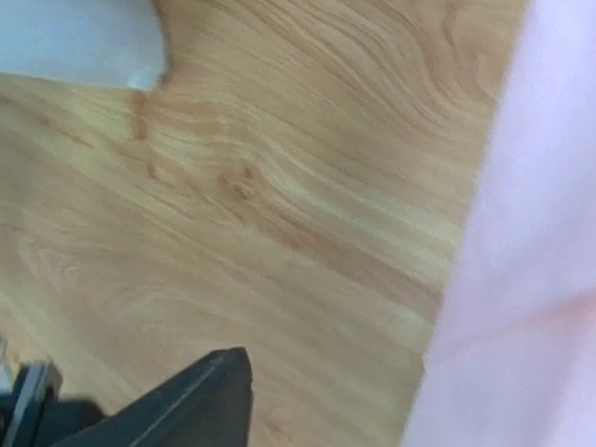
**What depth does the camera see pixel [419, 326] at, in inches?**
13.3

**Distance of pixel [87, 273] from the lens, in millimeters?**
528

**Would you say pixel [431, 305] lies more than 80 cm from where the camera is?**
Nope

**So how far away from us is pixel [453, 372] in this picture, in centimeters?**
30.6

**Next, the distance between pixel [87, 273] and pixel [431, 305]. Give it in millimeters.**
260

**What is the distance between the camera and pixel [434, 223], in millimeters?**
330

